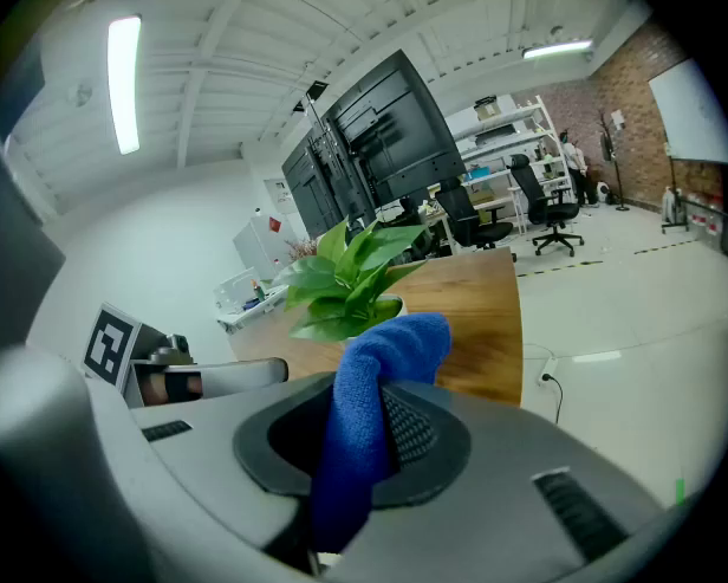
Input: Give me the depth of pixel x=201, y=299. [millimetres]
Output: 1589 mm.
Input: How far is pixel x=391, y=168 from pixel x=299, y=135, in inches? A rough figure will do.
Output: 95 in.
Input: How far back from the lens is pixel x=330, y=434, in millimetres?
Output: 75 mm.
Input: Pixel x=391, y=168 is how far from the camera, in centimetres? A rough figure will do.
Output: 75 cm.
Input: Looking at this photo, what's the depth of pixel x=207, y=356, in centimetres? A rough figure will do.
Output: 156 cm.
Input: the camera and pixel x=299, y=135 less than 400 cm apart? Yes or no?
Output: Yes.
